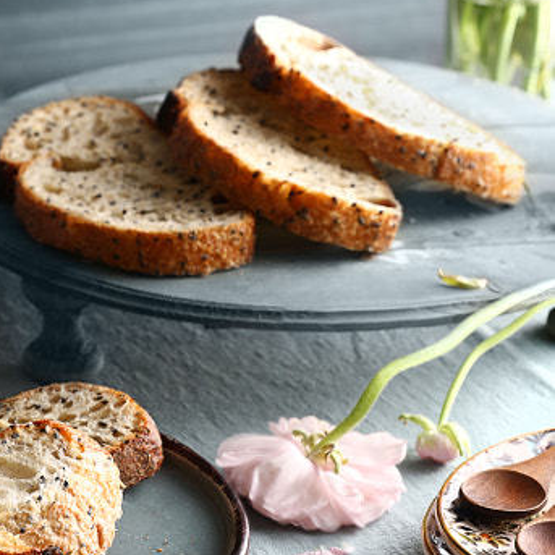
How far away does the toasted bread slice on plate near (377, 109) sit from the point where this was shot in cm? Tell me briefly.

Somewhere near 117.2 cm.

Can u tell how long the toasted bread slice on plate near (377, 109) is
Use cm. Tell me briefly.

It measures roughly 14.7 cm.

